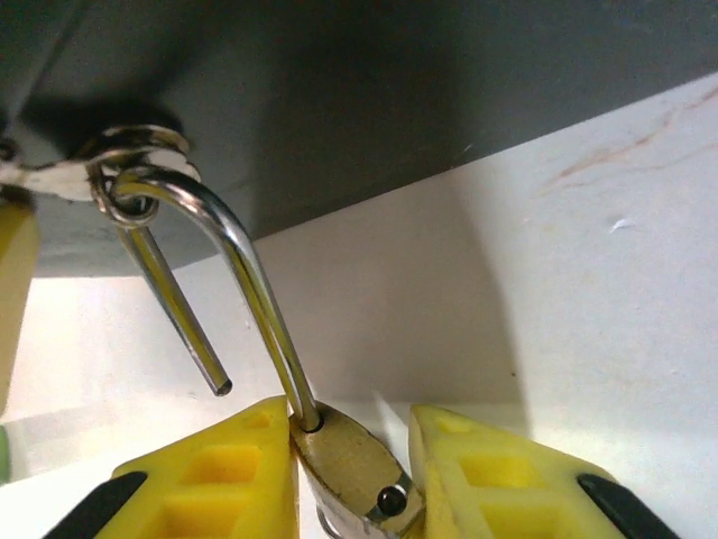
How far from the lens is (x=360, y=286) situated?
4.20 inches

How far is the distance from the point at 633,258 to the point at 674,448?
29 millimetres

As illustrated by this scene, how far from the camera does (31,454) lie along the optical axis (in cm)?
30.7

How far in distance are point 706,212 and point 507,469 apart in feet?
0.162

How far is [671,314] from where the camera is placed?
0.217 feet

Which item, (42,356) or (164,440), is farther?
(42,356)

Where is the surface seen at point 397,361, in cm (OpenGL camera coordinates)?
(0.9, -2.1, -10.0)

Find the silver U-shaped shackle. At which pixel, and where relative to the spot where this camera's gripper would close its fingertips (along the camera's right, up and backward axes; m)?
(252, 292), offset (-0.019, 0.030, 0.017)

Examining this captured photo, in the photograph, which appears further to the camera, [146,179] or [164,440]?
[164,440]

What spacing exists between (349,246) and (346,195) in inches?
0.54

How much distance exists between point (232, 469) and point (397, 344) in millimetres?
43

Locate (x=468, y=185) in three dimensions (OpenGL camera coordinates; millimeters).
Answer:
(22, 17, -88)

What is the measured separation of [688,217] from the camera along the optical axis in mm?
65

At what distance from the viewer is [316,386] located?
0.117m

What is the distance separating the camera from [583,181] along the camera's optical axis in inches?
2.91

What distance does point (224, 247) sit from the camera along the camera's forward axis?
0.071 m

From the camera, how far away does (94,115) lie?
5.5 centimetres

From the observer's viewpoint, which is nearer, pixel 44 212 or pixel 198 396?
pixel 44 212
